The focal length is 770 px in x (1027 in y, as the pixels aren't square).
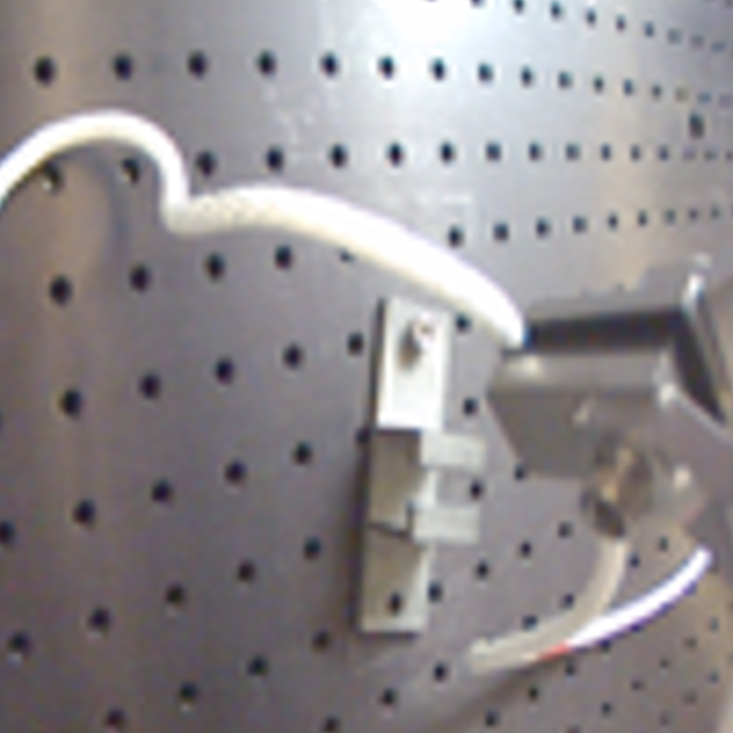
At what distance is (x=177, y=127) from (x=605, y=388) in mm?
160

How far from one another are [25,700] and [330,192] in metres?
0.156

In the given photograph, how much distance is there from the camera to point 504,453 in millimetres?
300

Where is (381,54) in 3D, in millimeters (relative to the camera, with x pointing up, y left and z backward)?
(85, -5, -268)

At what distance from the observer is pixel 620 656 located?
0.343 m

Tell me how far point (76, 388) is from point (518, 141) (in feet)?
0.626

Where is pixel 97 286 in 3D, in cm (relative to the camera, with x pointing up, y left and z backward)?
(1.8, 7.8, -21.2)

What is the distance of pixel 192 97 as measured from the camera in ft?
0.748

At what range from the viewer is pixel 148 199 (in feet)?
0.723

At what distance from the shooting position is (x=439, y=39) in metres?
0.283

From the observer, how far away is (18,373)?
0.198 meters

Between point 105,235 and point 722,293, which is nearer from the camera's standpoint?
point 722,293

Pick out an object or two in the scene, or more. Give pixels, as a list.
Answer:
- cable (293,221)

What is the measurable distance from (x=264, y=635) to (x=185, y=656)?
2.8cm

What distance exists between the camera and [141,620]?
0.217 m

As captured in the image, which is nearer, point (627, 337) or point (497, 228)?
point (627, 337)

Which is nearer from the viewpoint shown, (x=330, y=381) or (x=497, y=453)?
(x=330, y=381)

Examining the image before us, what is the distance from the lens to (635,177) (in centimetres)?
35.1
